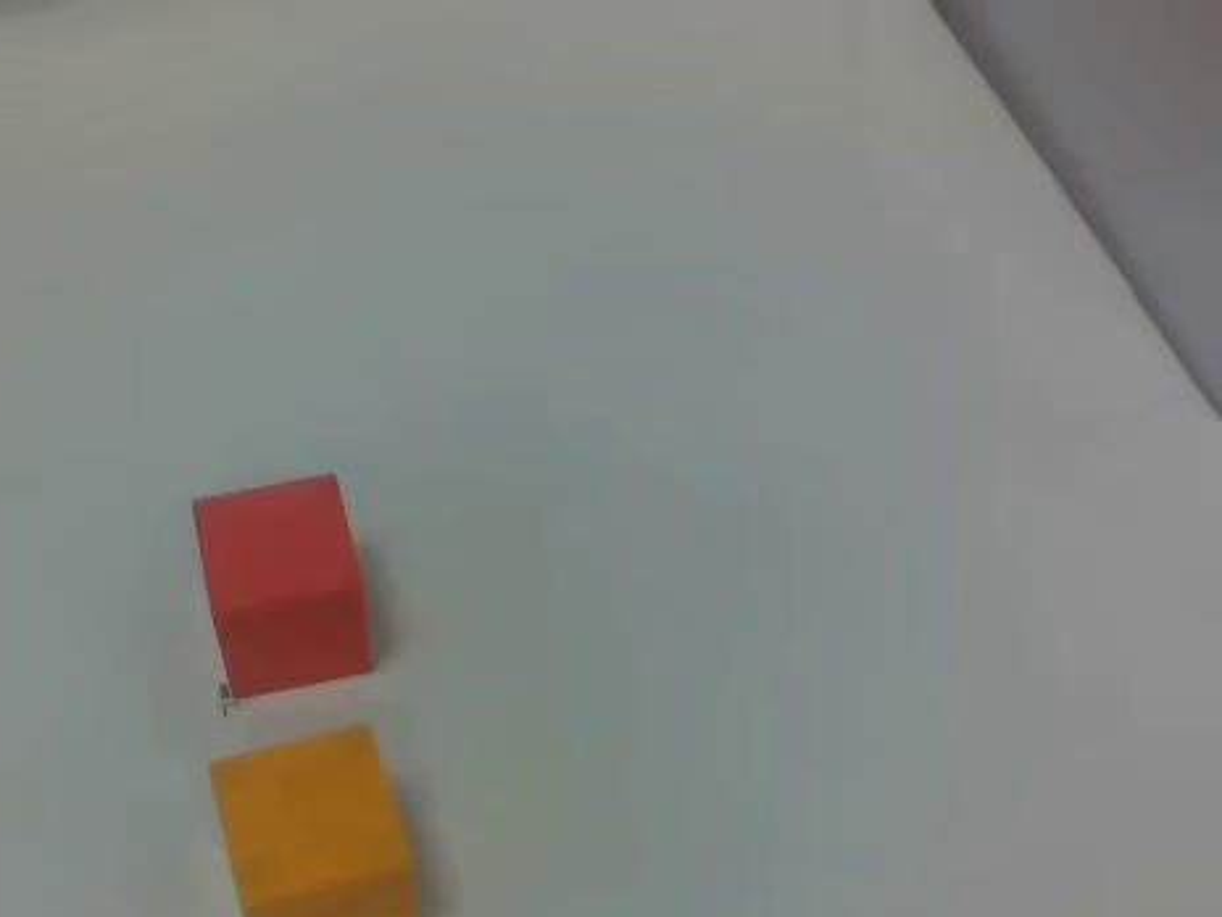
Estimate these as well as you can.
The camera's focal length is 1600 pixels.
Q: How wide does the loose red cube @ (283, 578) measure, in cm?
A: 4.1cm.
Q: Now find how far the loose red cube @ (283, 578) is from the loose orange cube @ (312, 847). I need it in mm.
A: 79mm.
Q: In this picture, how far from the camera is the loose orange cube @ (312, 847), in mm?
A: 372mm.
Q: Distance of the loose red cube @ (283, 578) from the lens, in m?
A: 0.417m.
